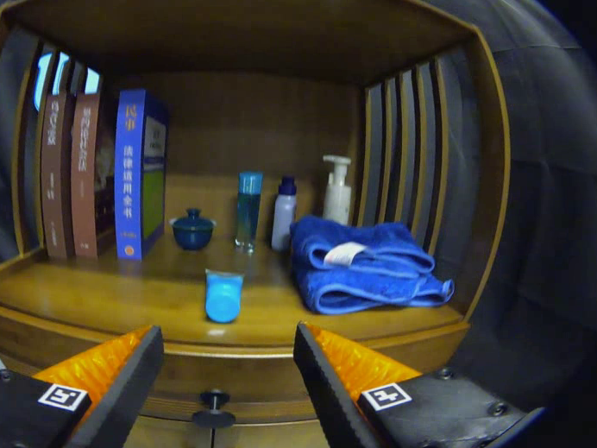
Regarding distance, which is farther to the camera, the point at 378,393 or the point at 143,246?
the point at 143,246

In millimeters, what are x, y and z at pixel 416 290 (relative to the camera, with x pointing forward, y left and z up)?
(281, -131, -80)

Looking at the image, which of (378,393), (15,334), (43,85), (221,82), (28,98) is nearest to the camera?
(378,393)

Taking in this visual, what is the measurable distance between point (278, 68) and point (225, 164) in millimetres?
232

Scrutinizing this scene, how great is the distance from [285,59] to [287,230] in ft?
1.08

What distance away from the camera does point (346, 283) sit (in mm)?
262

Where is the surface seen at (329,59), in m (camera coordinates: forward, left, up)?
(0.385, -0.070, 0.301)

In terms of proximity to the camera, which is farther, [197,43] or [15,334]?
[197,43]

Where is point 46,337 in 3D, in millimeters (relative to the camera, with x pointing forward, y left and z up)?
(147, 202, -115)

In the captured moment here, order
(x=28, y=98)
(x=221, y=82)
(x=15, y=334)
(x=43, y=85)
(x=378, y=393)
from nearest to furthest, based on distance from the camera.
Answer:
(x=378, y=393) < (x=15, y=334) < (x=28, y=98) < (x=43, y=85) < (x=221, y=82)

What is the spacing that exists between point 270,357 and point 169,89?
53.2 centimetres

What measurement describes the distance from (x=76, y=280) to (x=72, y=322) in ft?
0.33

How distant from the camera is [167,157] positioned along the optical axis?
0.47 m

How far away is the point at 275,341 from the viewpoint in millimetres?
214

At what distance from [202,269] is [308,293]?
0.15m

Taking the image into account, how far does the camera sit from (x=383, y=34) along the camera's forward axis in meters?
0.27

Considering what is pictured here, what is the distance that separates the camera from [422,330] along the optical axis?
245 mm

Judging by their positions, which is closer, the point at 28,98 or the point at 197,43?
the point at 28,98

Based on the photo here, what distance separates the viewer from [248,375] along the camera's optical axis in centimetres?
19.5

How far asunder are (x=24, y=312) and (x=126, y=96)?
32.6 centimetres

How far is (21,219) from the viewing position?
22.0 centimetres

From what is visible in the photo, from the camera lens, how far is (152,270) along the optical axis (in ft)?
1.04

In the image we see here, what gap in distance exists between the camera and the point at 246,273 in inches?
14.09
